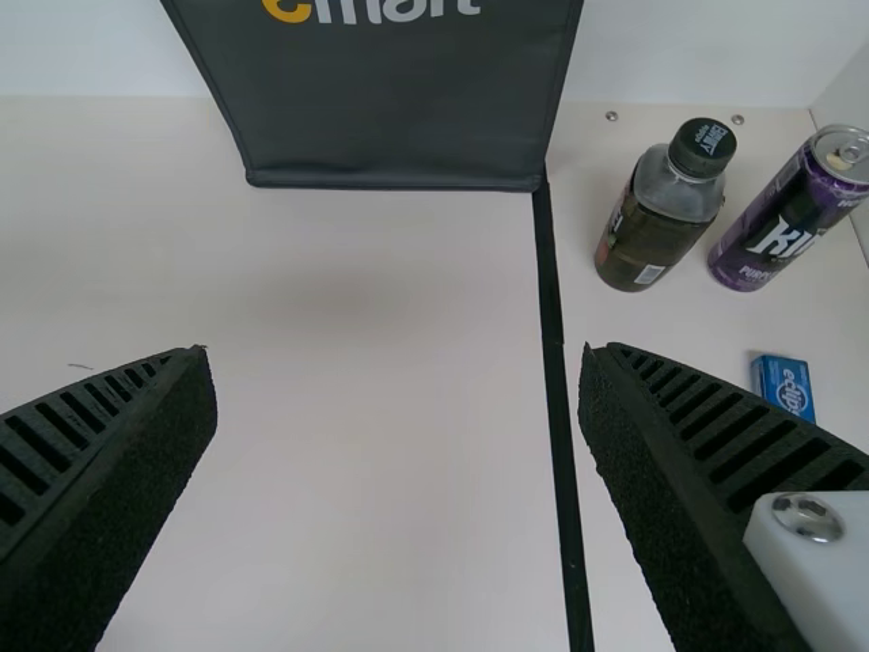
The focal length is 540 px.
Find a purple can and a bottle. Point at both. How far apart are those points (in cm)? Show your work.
Purple can: at (819, 186), depth ≈ 37.4 cm
Bottle: at (671, 200), depth ≈ 38.3 cm
Difference across the image ≈ 10.2 cm
Depth difference = 38.3 - 37.4 = 0.9 cm
Distance = sqrt(difference across the image^2 + depth difference^2) = sqrt(10.2^2 + 0.9^2) = 10.2 cm
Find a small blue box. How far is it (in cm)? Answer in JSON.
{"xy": [780, 379], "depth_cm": 44.0}
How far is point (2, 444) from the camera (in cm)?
7.6
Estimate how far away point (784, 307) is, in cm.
49.1
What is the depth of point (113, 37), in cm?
52.9
